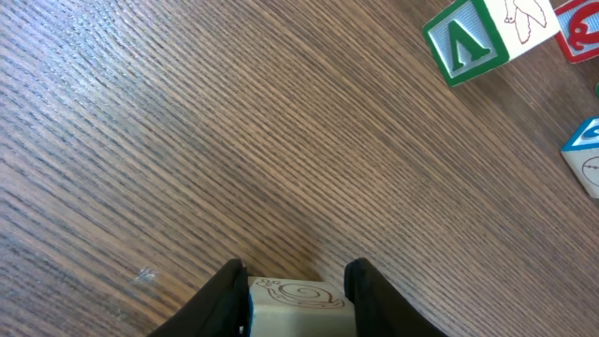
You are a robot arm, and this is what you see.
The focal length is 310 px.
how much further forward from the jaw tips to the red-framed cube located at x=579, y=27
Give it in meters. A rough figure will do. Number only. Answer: 0.09
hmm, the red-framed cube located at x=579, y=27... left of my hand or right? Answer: right
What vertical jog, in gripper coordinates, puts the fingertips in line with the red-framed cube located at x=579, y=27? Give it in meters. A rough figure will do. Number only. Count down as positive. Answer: -0.07
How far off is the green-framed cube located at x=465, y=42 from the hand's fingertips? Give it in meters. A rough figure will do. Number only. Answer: 0.11
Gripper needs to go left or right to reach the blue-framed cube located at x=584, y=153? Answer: right
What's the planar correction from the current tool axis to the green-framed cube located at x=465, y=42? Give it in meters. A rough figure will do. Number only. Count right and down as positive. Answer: [0.07, -0.06]
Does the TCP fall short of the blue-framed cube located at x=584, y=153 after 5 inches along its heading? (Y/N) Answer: N
